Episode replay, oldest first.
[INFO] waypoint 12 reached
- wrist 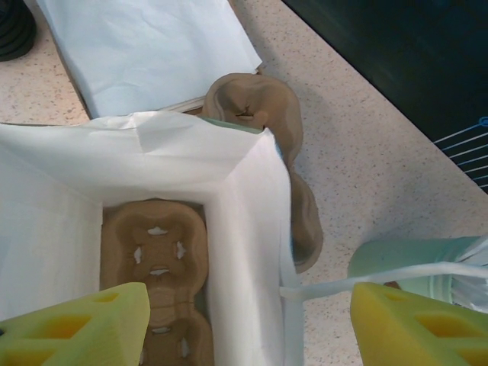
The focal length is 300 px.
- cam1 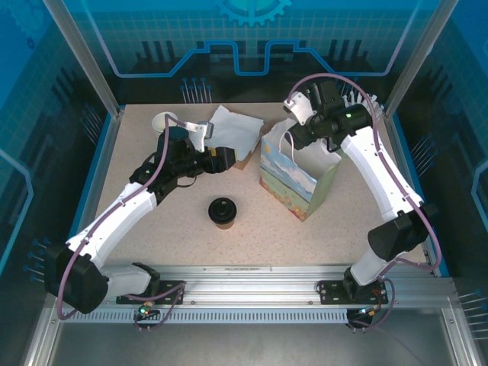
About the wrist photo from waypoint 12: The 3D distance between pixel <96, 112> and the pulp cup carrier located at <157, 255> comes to 17.1 cm.
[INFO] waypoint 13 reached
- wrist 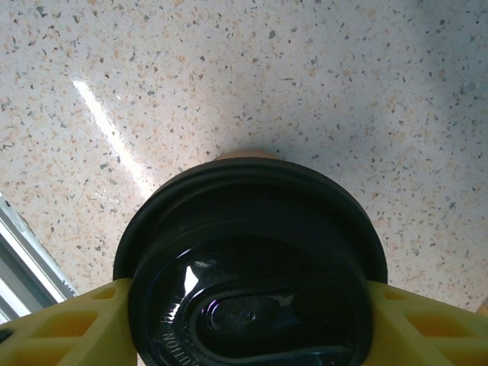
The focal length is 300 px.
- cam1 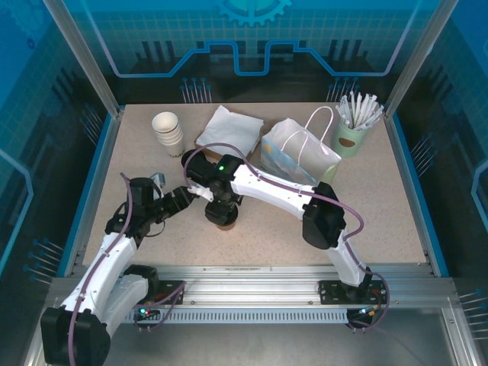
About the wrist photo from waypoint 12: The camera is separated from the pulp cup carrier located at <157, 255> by 34.1 cm.
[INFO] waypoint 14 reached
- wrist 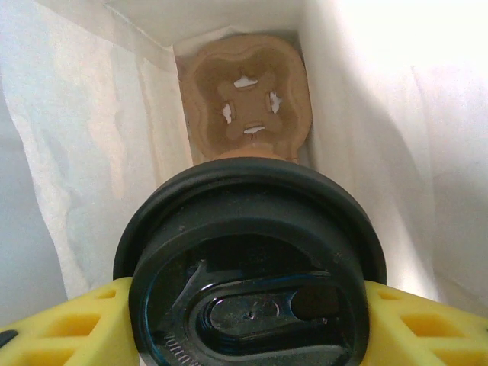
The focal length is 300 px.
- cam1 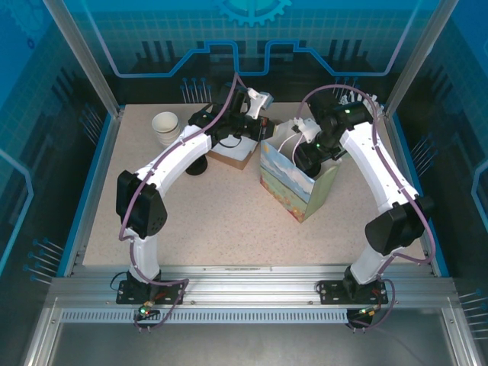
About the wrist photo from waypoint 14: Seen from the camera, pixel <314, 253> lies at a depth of 7.4 cm.
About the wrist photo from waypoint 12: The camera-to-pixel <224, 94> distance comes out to 32.6 cm.
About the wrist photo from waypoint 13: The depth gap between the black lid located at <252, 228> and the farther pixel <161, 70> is 9.1 cm.
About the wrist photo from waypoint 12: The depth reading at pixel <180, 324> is 32.3 cm.
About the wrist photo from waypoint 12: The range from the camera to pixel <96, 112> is 32.1 cm.
